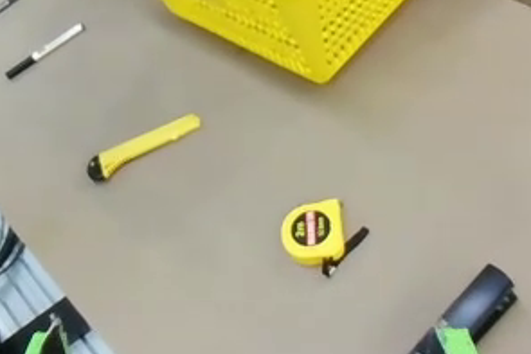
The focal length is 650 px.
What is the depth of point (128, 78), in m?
0.846
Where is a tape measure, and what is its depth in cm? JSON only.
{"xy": [312, 227], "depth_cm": 61.5}
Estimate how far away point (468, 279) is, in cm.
55.5
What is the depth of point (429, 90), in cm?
68.7
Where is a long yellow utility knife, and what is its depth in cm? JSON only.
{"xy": [101, 168], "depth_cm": 74.7}
